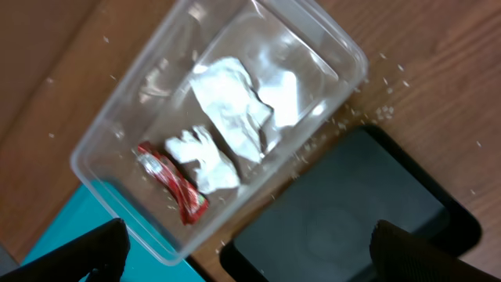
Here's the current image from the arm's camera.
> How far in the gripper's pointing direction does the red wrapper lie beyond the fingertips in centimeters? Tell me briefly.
Looks like 24.6 cm.
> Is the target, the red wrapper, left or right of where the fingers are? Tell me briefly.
Easy: left.
